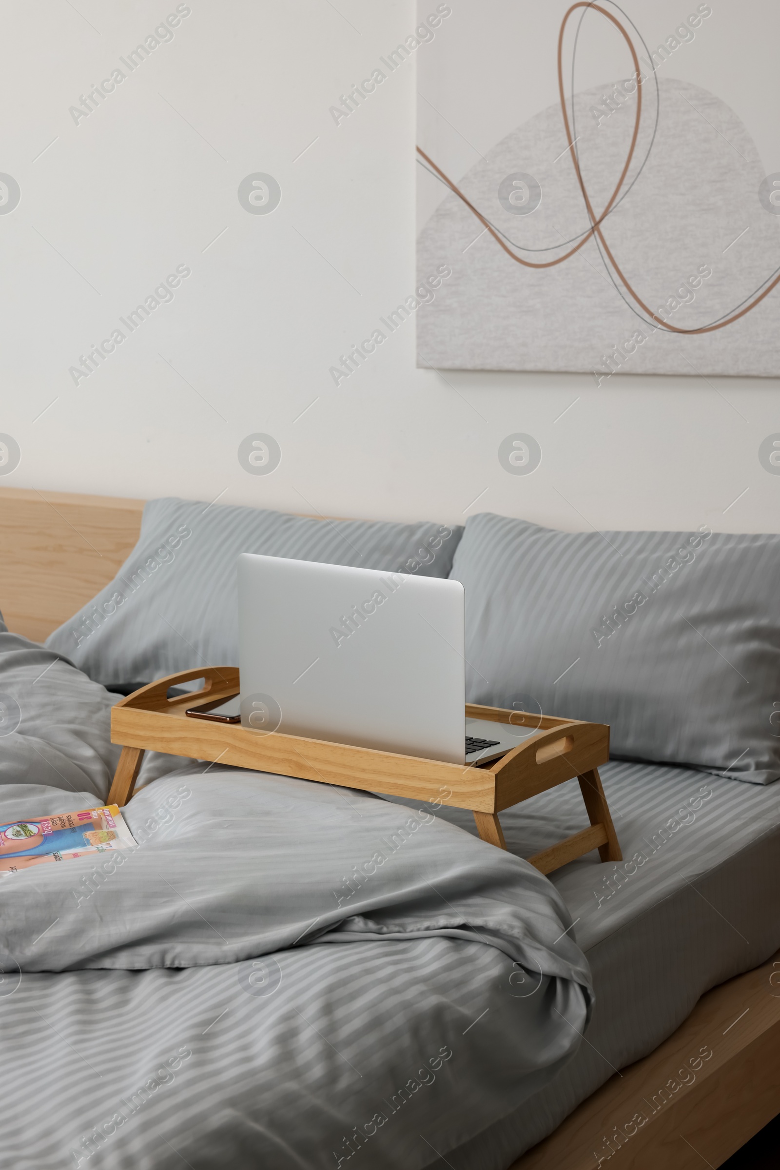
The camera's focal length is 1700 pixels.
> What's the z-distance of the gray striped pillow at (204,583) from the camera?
2.59 meters.
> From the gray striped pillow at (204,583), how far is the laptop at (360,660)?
0.77 meters.
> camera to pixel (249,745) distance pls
1.95 meters.
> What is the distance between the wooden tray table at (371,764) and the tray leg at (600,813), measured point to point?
0.27 meters.
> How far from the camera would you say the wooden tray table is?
1.86 meters.
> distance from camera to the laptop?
1.87 meters.
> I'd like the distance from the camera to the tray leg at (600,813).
1.93 meters.
